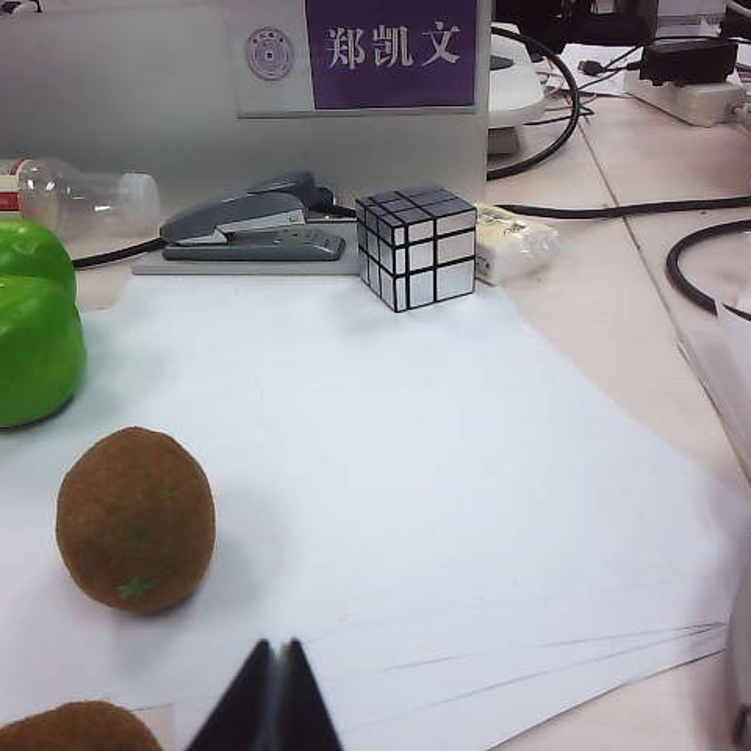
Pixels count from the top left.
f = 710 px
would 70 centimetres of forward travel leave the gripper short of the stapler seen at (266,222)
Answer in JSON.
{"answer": false}

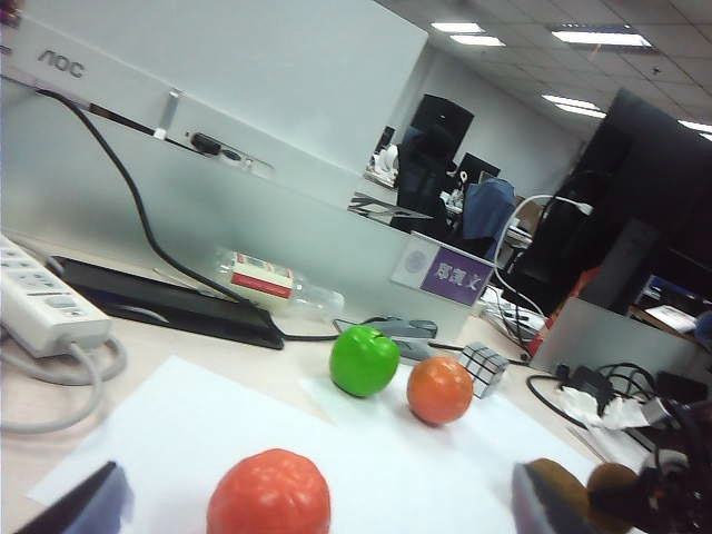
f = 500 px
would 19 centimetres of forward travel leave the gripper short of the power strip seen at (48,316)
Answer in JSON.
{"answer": true}

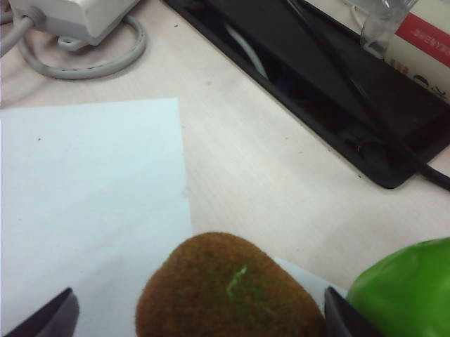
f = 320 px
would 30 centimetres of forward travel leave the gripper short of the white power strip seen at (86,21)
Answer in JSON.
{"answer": false}

